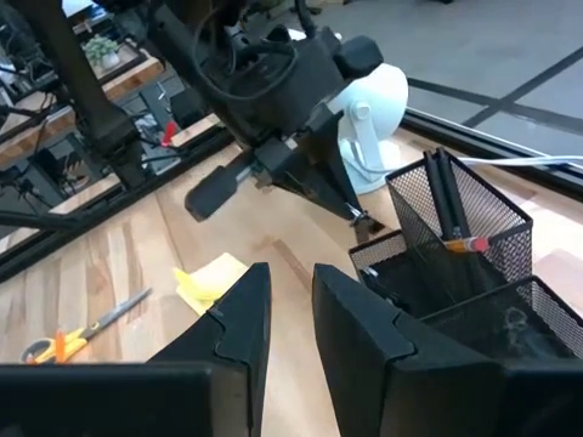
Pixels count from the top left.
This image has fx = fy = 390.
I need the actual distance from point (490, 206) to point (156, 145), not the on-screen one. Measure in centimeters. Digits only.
61.0
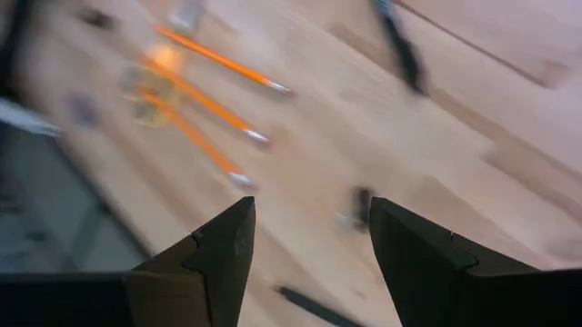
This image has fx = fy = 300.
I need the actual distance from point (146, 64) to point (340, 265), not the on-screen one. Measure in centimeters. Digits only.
29.8
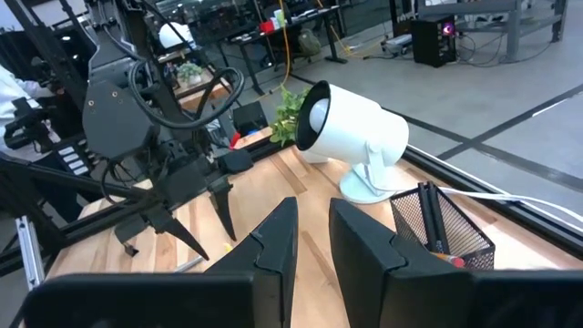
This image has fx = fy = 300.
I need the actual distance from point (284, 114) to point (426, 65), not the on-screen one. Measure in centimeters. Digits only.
340.5
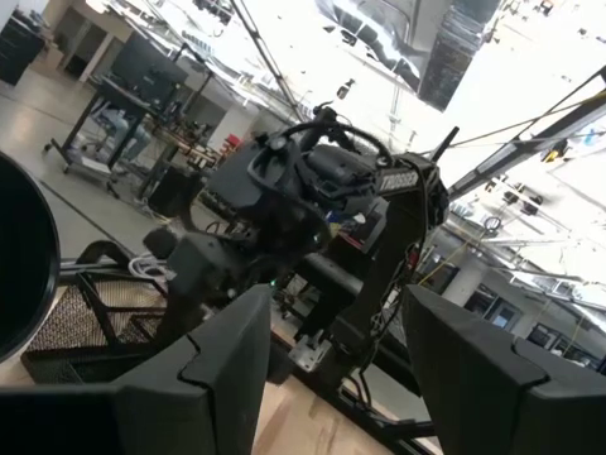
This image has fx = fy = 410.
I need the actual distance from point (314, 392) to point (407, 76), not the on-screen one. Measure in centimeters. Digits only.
381.2
